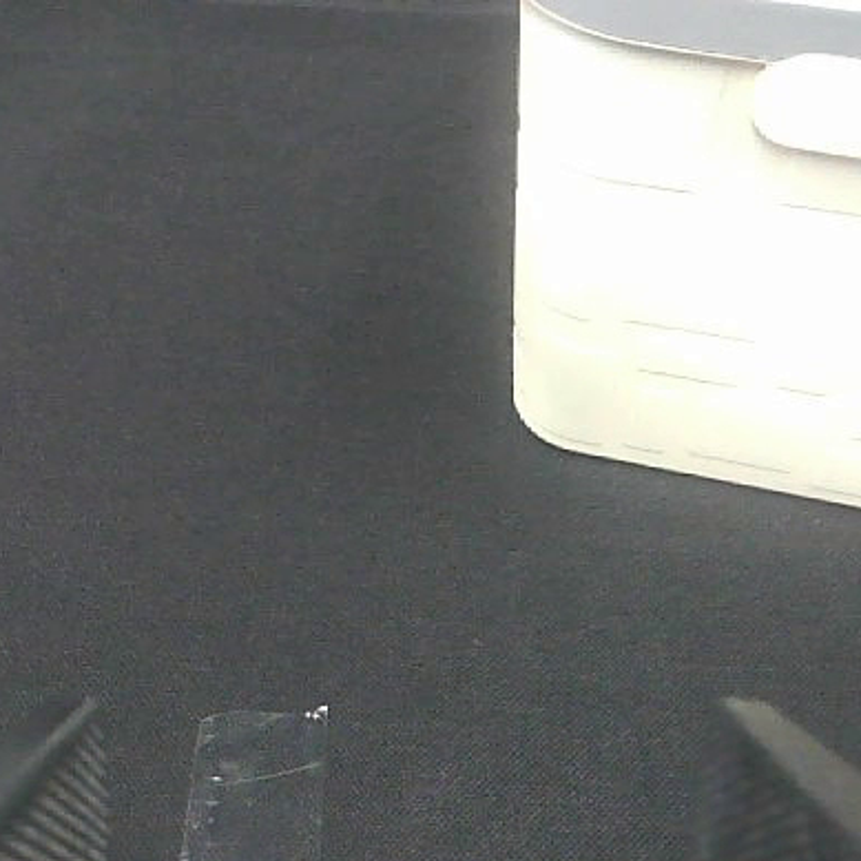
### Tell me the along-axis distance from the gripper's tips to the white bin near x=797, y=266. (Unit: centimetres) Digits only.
24.2

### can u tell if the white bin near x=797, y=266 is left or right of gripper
right

